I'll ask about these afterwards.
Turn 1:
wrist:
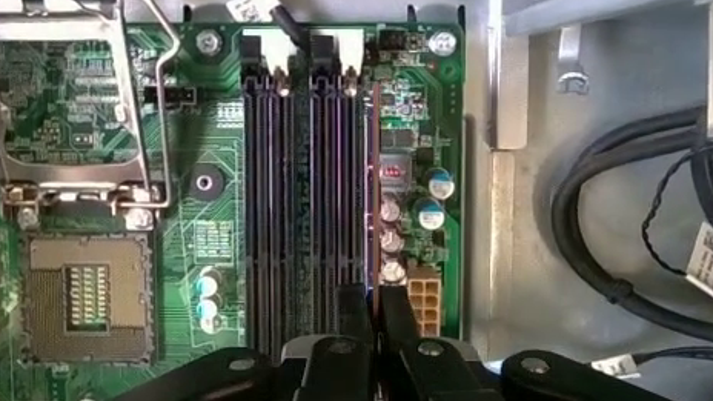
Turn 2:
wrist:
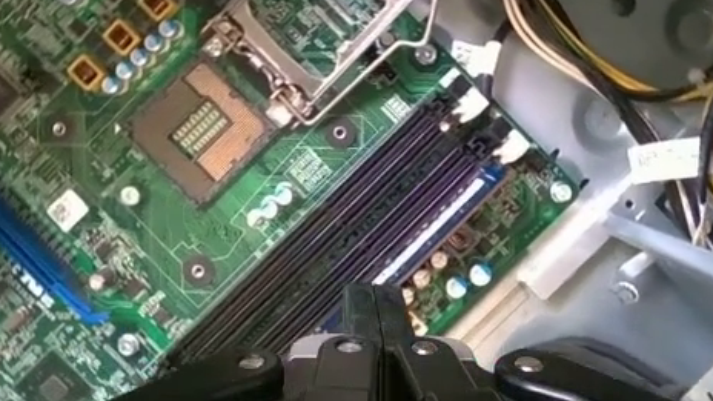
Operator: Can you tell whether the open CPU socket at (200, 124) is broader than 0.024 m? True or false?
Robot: True
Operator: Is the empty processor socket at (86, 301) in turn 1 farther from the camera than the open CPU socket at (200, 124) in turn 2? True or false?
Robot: False
